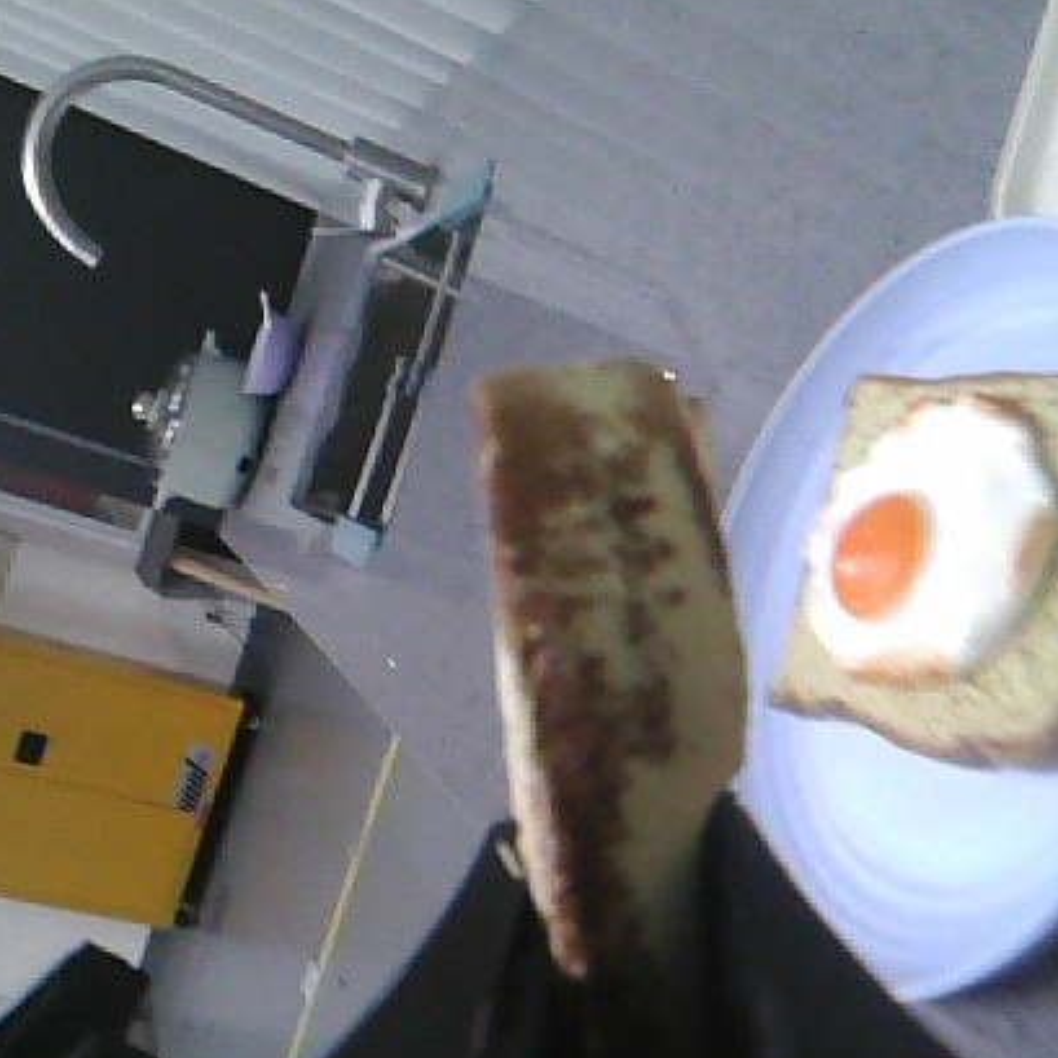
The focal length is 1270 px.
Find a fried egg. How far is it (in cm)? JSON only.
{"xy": [932, 539], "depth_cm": 34.6}
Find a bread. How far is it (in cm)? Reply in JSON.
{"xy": [616, 637], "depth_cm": 9.4}
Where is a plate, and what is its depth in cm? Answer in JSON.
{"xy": [937, 865], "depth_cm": 35.5}
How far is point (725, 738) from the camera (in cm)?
9.8
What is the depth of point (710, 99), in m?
0.69
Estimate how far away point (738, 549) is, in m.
0.47
